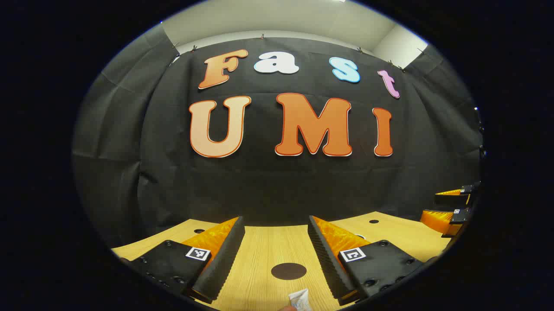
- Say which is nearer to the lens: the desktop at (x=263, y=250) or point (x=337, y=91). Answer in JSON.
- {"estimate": "desktop at (x=263, y=250)"}
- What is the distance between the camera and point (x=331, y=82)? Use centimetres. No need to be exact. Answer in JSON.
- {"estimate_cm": 68}
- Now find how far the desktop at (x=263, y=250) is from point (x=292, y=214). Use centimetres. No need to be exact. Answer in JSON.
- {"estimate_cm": 35}
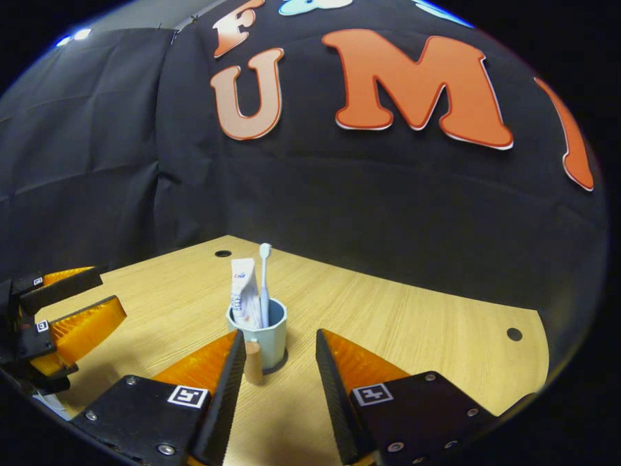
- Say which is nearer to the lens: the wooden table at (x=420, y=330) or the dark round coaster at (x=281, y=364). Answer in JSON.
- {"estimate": "dark round coaster"}
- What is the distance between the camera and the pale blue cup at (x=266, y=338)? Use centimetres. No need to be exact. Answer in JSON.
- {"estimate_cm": 23}
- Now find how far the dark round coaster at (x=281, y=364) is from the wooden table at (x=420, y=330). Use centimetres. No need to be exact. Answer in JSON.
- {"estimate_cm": 28}
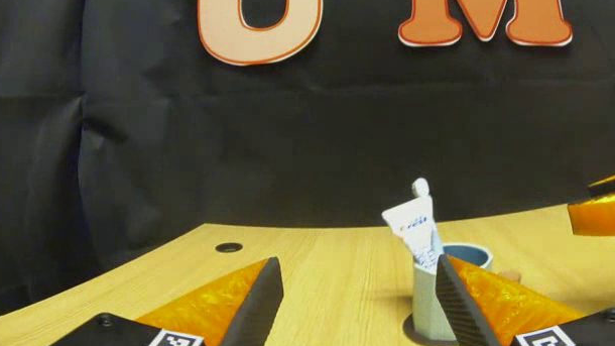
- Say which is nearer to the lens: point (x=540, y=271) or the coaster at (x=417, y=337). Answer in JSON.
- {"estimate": "coaster at (x=417, y=337)"}
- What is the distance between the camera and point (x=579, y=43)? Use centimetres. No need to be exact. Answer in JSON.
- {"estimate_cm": 45}
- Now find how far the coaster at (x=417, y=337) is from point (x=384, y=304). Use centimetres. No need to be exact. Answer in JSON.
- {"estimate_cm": 9}
